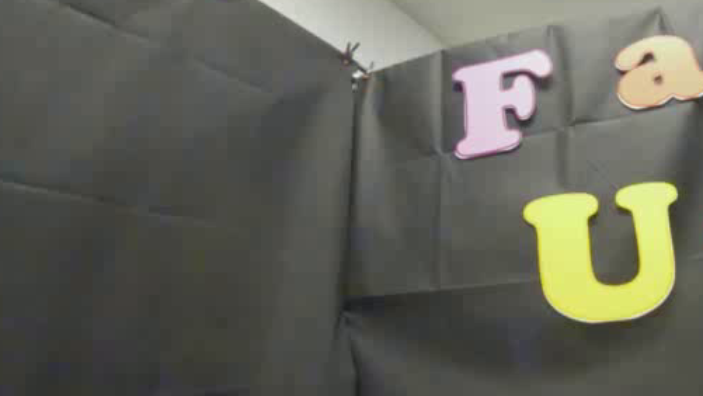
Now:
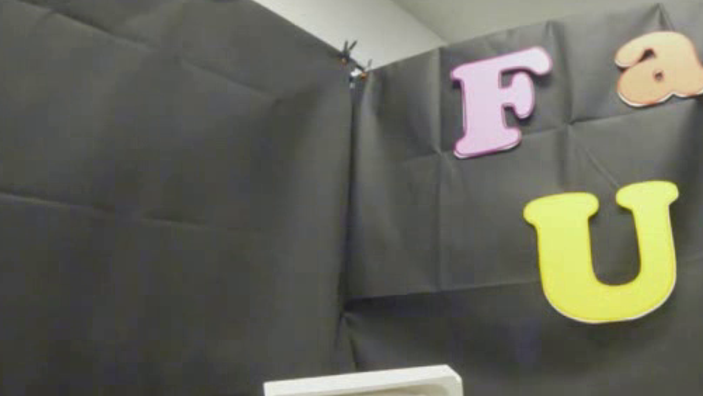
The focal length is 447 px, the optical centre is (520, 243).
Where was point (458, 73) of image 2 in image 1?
[459, 75]
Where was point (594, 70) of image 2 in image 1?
[594, 73]
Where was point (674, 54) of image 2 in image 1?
[673, 57]
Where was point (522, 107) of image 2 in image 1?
[523, 109]
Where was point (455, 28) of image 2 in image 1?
[456, 32]
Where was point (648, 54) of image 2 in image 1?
[648, 57]
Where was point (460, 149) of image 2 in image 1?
[461, 150]
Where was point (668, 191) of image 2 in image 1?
[667, 193]
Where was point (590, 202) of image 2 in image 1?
[589, 203]
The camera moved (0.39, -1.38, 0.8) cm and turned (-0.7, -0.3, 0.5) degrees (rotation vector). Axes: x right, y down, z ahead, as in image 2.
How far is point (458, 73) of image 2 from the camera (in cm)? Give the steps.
In image 1: (459, 75)
Lens distortion: too large to triangulate
Depth by eye ≈ 133.9 cm
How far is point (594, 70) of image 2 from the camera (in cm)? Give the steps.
In image 1: (594, 73)
Lens distortion: too large to triangulate
Depth by eye ≈ 114.5 cm
